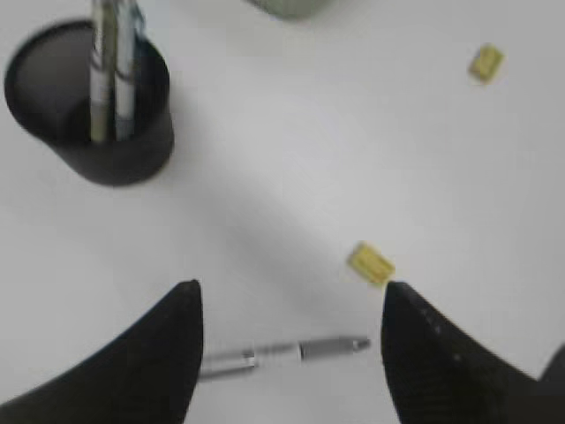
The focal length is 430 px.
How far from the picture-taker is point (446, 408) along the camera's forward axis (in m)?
0.078

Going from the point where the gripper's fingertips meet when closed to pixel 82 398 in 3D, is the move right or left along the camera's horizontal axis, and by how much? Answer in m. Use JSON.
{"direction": "left", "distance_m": 0.033}

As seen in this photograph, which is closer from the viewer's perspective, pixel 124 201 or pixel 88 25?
pixel 88 25

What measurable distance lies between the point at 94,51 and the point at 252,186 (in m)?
0.146

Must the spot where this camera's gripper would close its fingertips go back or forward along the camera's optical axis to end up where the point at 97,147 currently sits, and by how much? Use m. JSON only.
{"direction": "forward", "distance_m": 0.119}

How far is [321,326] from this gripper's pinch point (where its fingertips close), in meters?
0.212

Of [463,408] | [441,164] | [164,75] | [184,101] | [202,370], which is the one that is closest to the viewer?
[463,408]

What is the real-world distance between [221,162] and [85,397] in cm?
27.7

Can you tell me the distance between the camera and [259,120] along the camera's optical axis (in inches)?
13.90

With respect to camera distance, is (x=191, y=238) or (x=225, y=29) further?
(x=225, y=29)

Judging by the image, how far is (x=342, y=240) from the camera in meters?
0.340

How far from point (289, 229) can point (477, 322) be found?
0.166m

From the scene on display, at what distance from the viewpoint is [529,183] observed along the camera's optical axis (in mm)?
385

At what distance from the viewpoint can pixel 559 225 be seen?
38.0cm

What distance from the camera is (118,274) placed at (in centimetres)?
30.4

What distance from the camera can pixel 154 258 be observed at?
311 millimetres

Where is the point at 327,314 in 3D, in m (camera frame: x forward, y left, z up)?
(0.324, -0.033, -0.088)

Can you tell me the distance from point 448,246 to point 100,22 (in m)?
0.294

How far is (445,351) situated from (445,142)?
1.073 feet

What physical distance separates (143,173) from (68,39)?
9.7cm

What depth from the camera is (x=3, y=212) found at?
0.300 m

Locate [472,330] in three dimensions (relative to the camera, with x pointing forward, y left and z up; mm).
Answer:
(343, -149, -105)

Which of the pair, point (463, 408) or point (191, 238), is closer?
point (463, 408)

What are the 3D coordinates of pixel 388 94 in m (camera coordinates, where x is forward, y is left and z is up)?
(0.383, -0.093, 0.089)

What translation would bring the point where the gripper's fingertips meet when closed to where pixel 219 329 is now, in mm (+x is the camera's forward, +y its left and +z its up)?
(188, 47, -59)

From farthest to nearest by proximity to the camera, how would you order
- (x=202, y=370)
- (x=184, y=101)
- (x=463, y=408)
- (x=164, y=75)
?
(x=184, y=101) → (x=202, y=370) → (x=164, y=75) → (x=463, y=408)

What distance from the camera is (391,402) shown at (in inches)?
12.56
